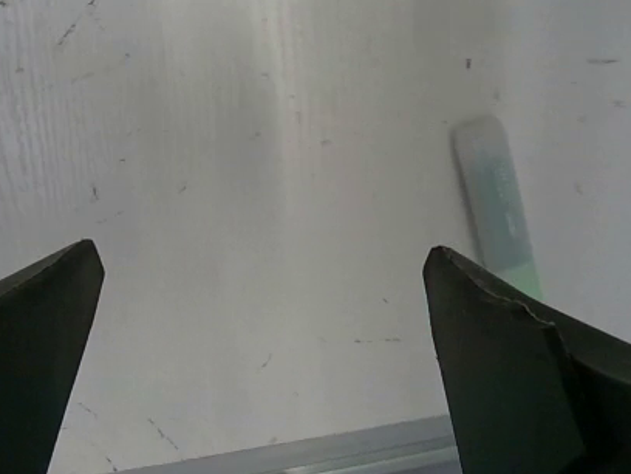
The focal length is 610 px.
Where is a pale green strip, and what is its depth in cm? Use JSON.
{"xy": [495, 203], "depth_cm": 29.3}
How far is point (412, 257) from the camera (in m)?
0.30
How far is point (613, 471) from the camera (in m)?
0.06
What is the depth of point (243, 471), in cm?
32.6
